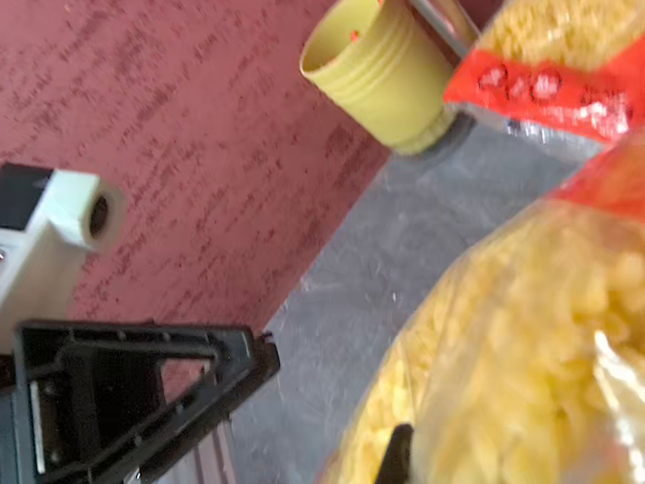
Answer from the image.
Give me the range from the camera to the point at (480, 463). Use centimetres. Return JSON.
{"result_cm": 6.9}

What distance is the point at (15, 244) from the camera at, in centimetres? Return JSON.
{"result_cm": 24.3}

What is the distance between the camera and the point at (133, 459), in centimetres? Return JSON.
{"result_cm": 19.5}

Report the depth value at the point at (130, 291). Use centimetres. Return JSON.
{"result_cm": 60.8}

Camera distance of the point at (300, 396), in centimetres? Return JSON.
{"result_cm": 49.5}

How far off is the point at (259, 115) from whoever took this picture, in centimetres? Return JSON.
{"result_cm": 57.4}

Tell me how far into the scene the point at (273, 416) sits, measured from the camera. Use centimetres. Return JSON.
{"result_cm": 51.2}

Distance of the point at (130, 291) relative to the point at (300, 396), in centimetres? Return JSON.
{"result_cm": 24.0}

